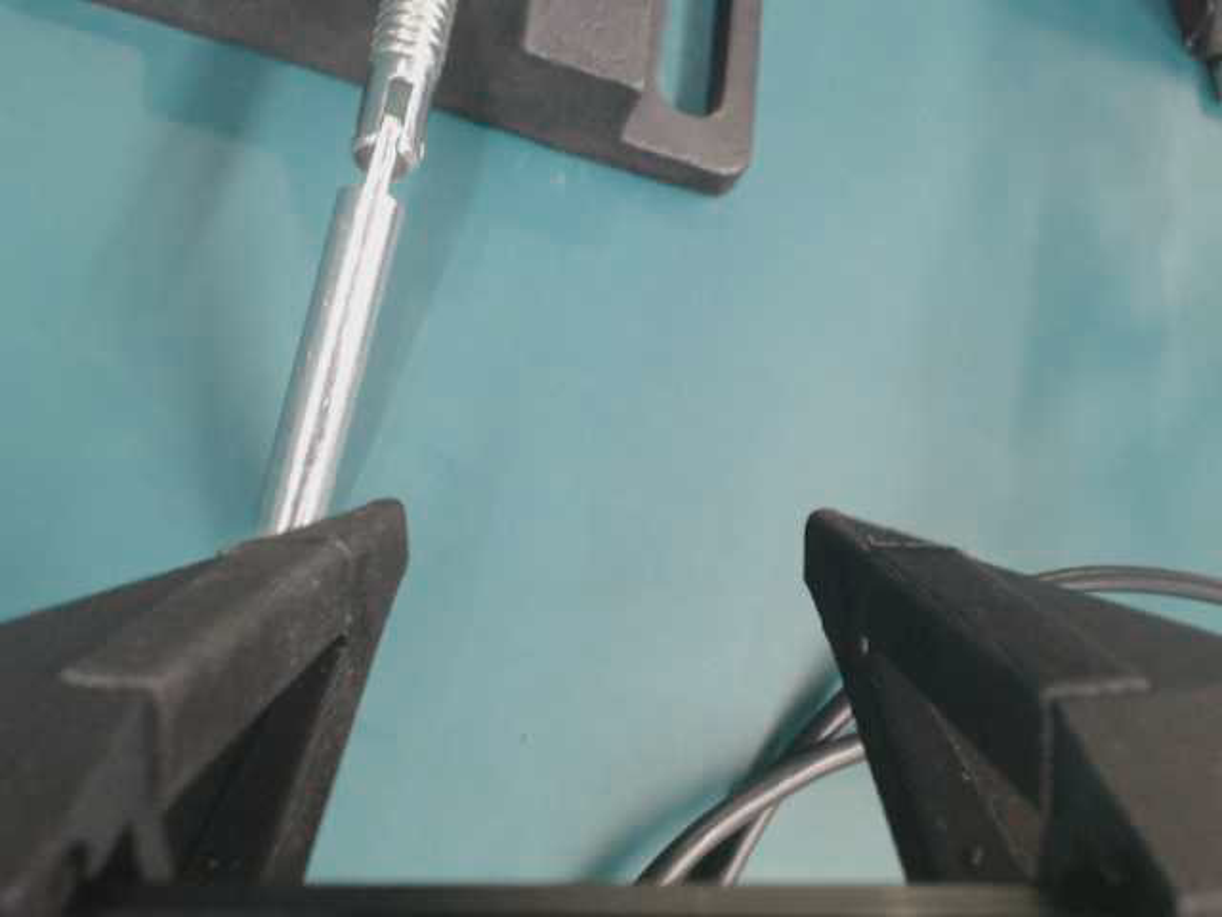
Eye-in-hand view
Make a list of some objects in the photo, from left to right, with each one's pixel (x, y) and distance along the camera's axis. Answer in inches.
1. silver metal rod: [409, 44], 8.1 in
2. black plastic part: [579, 77], 9.6 in
3. gray cable: [747, 812], 8.4 in

